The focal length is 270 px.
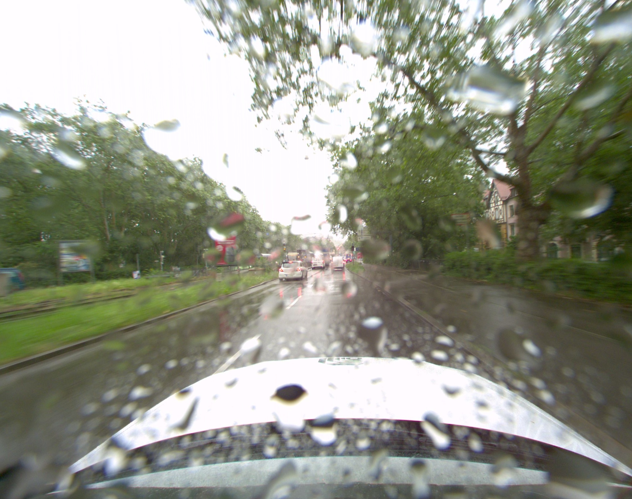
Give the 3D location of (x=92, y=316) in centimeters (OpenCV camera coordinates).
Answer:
(-536, 161, 692)

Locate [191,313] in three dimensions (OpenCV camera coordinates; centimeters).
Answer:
(-424, 220, 957)

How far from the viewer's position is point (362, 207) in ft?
77.2

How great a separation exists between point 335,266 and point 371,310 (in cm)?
776

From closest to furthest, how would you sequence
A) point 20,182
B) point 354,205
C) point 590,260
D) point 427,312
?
point 427,312, point 590,260, point 354,205, point 20,182

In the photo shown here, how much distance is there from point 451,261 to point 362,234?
814 inches

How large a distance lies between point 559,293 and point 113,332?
11763 millimetres

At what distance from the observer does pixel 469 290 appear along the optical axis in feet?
31.0

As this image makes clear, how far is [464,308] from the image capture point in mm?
6718

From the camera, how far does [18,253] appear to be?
3076 cm

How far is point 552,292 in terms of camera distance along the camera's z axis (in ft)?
25.0

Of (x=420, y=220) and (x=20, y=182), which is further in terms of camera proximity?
(x=20, y=182)

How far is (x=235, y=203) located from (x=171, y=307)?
4807 centimetres

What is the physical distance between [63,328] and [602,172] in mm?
23804

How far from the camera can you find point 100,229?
33754 millimetres

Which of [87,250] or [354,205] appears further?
[354,205]

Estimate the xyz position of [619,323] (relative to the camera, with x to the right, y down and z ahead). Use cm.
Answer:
(554, 133, 442)

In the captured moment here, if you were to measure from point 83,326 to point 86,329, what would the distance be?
0.33 m

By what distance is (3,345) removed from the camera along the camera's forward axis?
503cm

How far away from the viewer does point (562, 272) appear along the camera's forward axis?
7249mm

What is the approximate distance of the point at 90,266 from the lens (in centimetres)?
1797

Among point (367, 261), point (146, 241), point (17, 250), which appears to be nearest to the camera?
point (17, 250)
